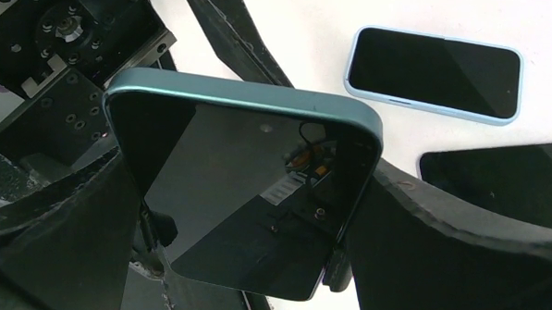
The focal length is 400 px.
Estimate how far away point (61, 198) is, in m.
0.088
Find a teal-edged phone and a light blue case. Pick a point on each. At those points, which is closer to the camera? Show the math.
Teal-edged phone: pixel (253, 155), depth ≈ 11.2 cm
Light blue case: pixel (400, 102), depth ≈ 37.2 cm
Comparison: 11.2 < 37.2
Closer to the camera: teal-edged phone
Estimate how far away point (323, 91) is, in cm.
40.0
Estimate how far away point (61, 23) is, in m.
0.177
